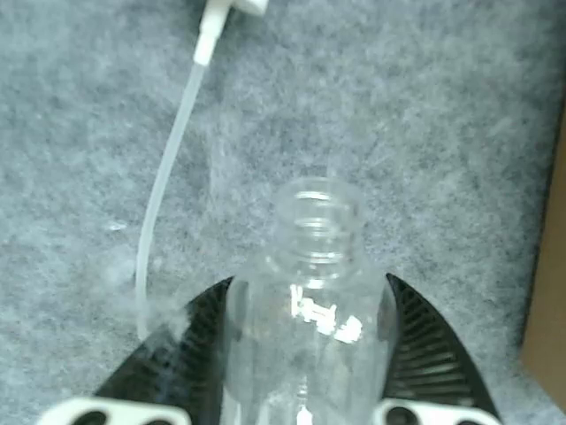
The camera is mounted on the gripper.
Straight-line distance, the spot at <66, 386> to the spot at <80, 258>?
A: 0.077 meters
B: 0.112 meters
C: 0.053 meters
C
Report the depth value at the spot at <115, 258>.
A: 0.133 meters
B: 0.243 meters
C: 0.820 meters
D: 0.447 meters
A
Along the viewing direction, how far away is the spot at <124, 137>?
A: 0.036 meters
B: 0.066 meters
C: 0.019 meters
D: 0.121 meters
D
